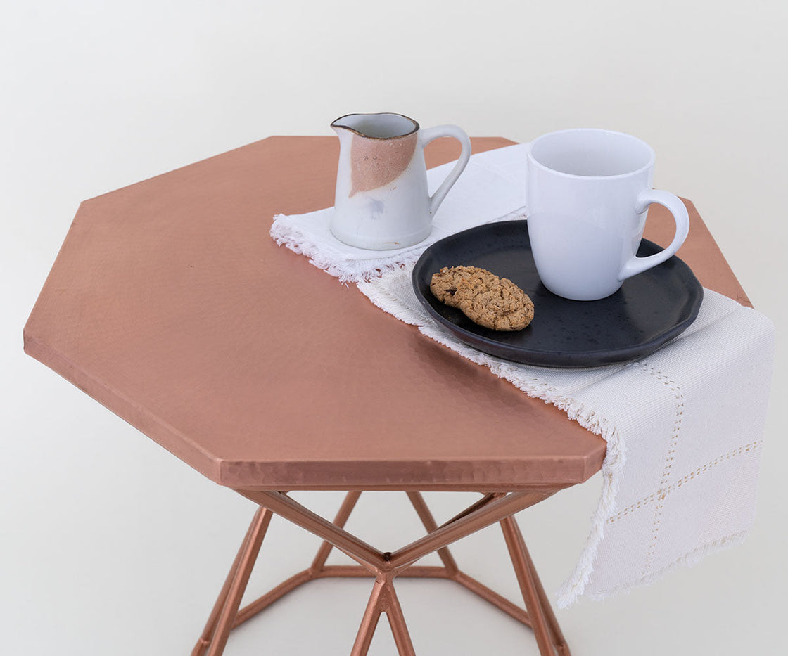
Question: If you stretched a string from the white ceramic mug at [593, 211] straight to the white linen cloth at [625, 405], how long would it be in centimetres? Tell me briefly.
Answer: About 13.8 centimeters.

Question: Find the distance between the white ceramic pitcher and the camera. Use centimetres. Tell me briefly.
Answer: 109.5 centimeters.

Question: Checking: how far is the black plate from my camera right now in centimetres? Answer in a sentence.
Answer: It's roughly 101.6 centimeters from the lens.

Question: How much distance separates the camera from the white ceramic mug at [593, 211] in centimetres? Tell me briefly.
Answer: Approximately 98.9 centimeters.

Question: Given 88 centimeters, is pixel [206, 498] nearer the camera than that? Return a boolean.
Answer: false

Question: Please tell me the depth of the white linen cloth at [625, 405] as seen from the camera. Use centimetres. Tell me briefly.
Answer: Close to 93.4 centimeters.

